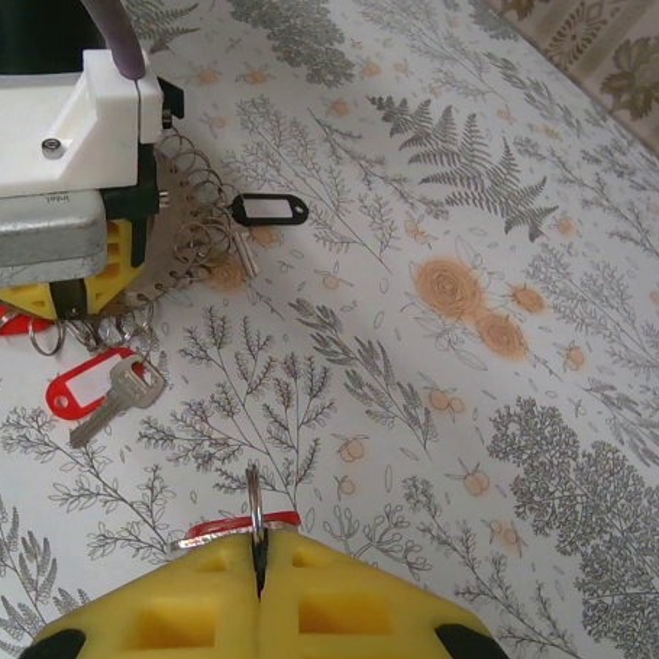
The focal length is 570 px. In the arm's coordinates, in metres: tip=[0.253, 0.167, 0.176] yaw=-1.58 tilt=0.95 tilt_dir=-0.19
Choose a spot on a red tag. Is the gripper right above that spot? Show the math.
Red tag: at (77, 391)
Where the gripper would land: (161, 613)
Gap right in the picture ~ -0.044 m
Gap up in the picture ~ 0.096 m
Picture right, in the arm's axes = (cos(yaw), sin(yaw)) = (cos(-1.58), sin(-1.58)) = (-0.009, -1.000)
Picture up, in the arm's axes = (-sin(yaw), cos(yaw)) = (1.000, -0.009)
Move = gap right * picture right + gap up * picture up = -0.044 * (-0.009, -1.000) + 0.096 * (1.000, -0.009) = (0.096, 0.043) m
Target = tip + move = (0.253, 0.167) + (0.096, 0.043) = (0.349, 0.210) m
Length of the move = sqrt(0.096**2 + 0.043**2) = 0.105 m
Lined up (within 0.02 m)? 0.105 >= 0.02, so no
